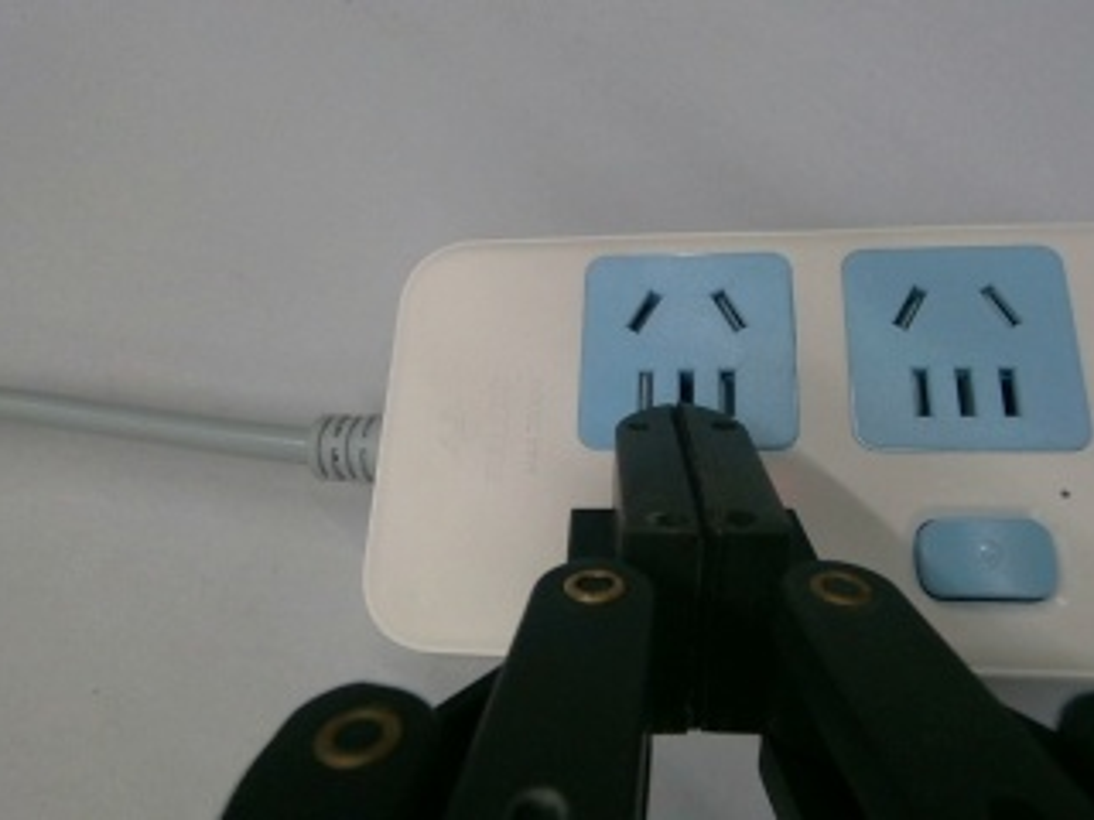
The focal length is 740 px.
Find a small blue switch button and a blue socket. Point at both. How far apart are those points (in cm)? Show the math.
Small blue switch button: pixel (982, 558), depth ≈ 10.1 cm
Blue socket: pixel (688, 346), depth ≈ 11.7 cm
Difference across the image ≈ 4.9 cm
Depth difference = 11.7 - 10.1 = 1.6 cm
Total distance = sqrt(difference across the image^2 + depth difference^2) = sqrt(4.9^2 + 1.6^2) = 5.2 cm
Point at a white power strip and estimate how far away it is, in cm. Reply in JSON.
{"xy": [473, 445], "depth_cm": 11.7}
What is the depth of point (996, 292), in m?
0.11
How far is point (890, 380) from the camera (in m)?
0.11
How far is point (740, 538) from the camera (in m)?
0.07
